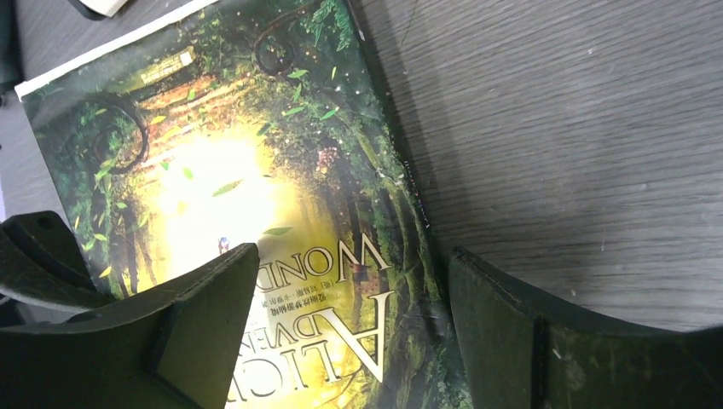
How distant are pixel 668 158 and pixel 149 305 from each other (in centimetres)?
15.3

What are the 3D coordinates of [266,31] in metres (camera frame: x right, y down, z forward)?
(-0.036, -0.070, 0.145)

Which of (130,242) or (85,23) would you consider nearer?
(130,242)

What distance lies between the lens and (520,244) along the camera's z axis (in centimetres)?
14.1

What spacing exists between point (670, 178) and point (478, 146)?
2.42 inches

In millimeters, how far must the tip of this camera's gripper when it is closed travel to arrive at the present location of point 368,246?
11

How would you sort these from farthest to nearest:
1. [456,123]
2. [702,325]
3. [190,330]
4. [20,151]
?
[20,151]
[456,123]
[702,325]
[190,330]

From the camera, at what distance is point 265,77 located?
0.15 metres

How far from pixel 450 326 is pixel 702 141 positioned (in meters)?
0.10

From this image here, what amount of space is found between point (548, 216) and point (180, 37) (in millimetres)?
162

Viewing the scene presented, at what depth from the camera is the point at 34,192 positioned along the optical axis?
45.4 centimetres

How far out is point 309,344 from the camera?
0.15 metres

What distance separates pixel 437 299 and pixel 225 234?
89 millimetres

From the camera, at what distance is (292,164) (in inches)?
5.73

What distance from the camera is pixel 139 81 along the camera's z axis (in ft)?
0.51

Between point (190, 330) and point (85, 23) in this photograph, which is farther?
point (85, 23)

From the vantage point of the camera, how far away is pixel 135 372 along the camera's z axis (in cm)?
6.9

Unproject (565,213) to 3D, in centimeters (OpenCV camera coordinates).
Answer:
(7.5, 0.2, 13.2)

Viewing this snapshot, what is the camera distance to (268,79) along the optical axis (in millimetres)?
145

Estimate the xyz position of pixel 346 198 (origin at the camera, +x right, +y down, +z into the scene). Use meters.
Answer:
(-0.004, -0.004, 0.142)

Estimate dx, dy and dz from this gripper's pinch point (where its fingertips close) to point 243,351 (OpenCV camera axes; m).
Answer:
(-0.045, 0.042, 0.006)

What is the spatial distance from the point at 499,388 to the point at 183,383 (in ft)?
0.26

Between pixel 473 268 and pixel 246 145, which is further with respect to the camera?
pixel 246 145

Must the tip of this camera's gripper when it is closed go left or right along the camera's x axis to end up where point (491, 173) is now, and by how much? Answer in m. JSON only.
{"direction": "right", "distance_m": 0.056}

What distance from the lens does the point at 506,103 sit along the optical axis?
0.14 meters

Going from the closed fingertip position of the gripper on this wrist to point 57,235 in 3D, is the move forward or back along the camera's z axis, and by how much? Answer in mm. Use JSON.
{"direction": "forward", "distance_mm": 40}

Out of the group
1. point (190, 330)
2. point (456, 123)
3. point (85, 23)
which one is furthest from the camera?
point (85, 23)
